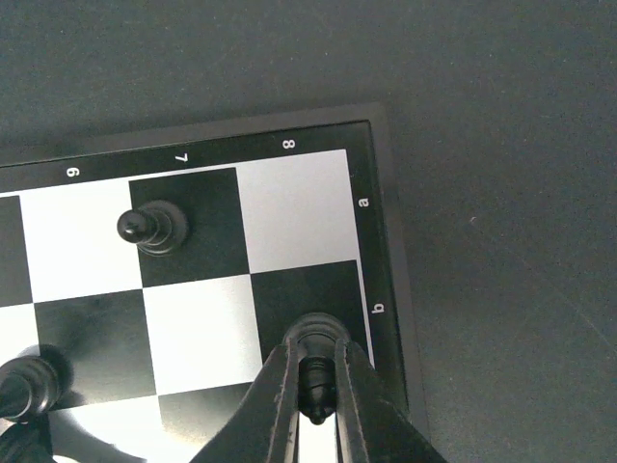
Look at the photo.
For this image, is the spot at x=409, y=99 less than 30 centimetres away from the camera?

Yes.

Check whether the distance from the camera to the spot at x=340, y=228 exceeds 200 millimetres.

No.

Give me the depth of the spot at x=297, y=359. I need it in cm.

That's 8.3 centimetres.

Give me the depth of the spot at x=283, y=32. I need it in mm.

Close to 127 millimetres.

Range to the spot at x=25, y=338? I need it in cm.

Its depth is about 10.8 centimetres.

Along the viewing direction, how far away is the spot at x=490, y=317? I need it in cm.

Around 13.0 centimetres.

